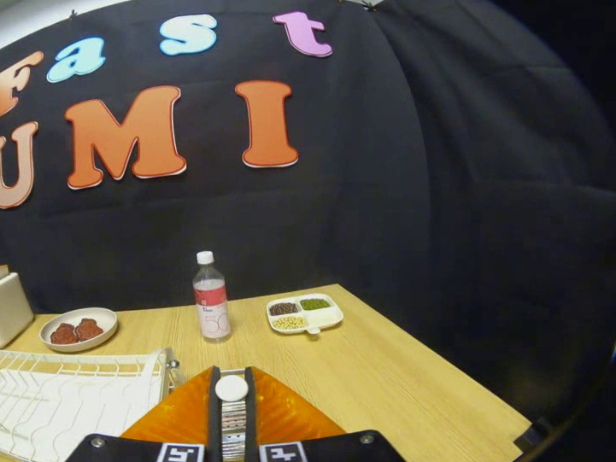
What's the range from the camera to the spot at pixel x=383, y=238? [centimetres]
85.1 cm
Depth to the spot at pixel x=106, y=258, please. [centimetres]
61.4 cm
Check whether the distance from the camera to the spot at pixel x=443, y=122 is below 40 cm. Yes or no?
No
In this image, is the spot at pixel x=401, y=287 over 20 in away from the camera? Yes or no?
Yes
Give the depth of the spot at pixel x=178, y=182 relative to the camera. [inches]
25.8 in
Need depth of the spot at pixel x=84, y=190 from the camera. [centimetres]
57.1 cm
